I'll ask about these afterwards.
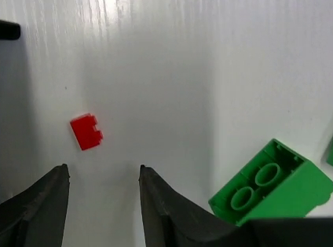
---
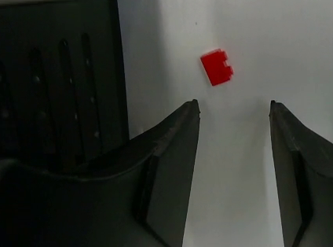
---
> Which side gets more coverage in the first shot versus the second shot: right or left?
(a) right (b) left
a
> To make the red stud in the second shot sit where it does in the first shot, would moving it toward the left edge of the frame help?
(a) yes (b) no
a
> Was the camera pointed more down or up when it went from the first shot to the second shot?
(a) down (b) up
a
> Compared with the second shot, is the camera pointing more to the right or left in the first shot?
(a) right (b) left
a
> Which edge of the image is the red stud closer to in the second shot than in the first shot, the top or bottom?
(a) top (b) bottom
a
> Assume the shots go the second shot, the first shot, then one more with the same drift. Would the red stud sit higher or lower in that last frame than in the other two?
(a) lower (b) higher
a
